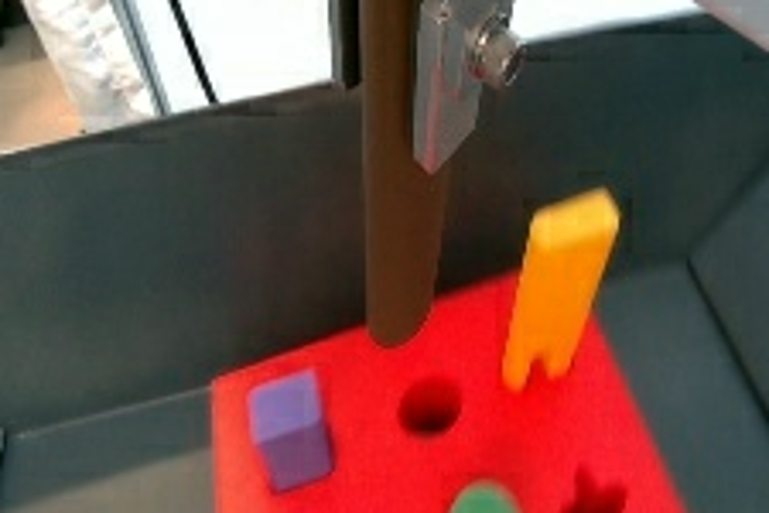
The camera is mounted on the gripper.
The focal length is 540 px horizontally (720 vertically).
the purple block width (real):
3.3 cm.
